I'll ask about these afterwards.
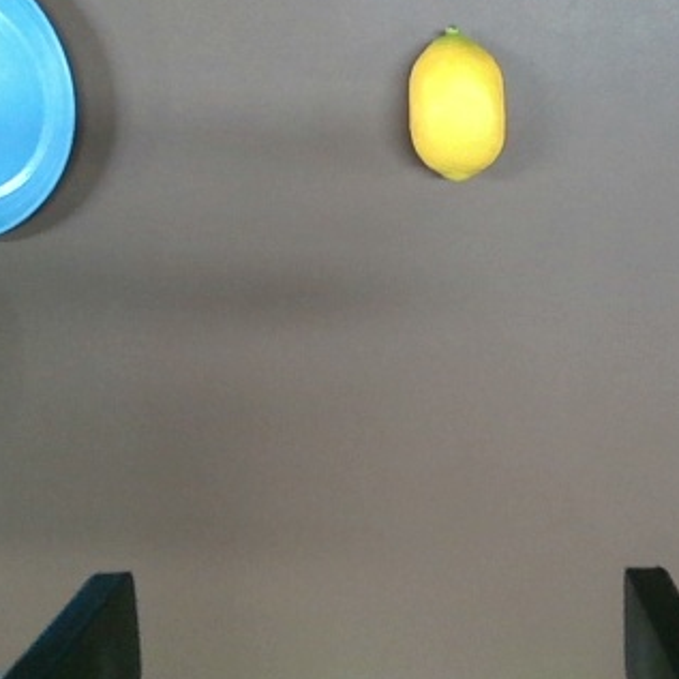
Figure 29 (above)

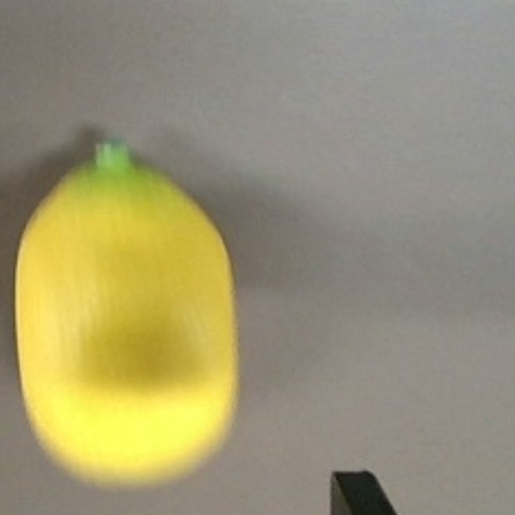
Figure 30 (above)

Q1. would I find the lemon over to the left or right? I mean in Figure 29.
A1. Right

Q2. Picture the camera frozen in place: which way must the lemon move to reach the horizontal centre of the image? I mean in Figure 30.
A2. Right

